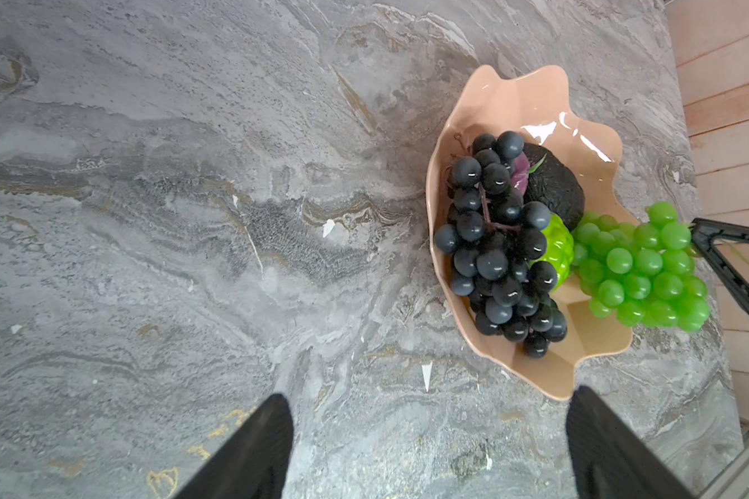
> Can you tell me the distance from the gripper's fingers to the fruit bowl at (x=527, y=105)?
Roughly 29.9 centimetres
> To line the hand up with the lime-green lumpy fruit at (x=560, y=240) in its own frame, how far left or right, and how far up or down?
Right: 10.3 centimetres, down: 6.9 centimetres
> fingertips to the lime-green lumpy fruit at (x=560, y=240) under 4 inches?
No
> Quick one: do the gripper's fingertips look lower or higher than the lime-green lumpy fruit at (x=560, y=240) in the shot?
Lower
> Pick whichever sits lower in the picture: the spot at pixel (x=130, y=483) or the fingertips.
The spot at pixel (x=130, y=483)
